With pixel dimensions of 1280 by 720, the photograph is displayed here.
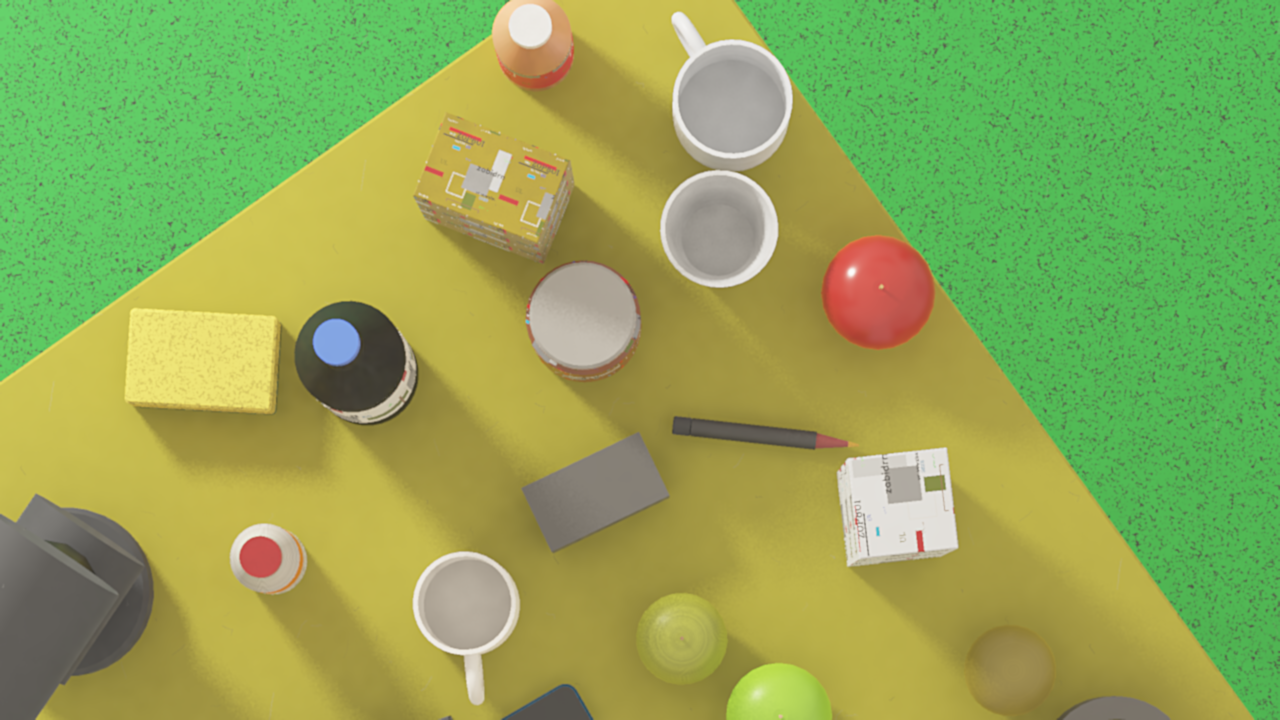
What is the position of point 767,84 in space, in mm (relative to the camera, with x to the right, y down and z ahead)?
(95, -205, 3161)

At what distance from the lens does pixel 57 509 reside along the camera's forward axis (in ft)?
9.889

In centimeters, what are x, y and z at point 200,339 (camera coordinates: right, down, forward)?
(-32.1, -1.5, 311.2)

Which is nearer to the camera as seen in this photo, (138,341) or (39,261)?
(138,341)

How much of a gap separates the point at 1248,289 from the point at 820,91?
0.437 metres

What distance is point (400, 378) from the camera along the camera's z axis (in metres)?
2.983

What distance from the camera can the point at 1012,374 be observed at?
3.936 m

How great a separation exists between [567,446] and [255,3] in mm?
963

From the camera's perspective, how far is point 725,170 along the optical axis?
3156 millimetres

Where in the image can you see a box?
[897, 507]

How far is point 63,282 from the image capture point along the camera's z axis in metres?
3.949

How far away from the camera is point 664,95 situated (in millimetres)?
3165

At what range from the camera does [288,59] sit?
3963 millimetres

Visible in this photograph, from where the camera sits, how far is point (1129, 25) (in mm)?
3961

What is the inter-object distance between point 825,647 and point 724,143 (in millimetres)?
380

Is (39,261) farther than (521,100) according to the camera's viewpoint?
Yes

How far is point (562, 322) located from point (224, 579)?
1.068ft
